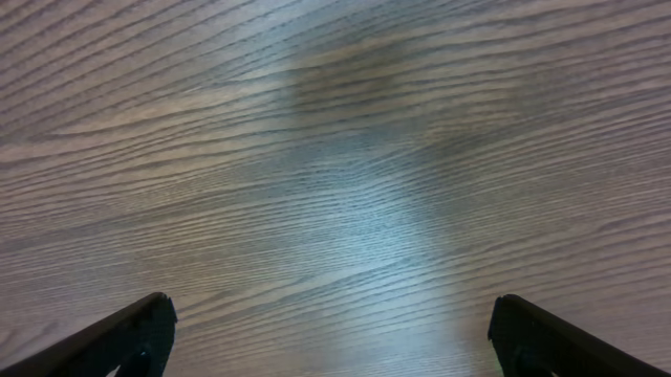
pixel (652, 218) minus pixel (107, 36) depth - 1.4 inches
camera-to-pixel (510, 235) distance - 10.0 inches
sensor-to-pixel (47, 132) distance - 9.3 inches
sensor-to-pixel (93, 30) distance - 8.0 inches
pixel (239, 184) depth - 9.7 inches
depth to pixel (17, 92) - 8.8 inches
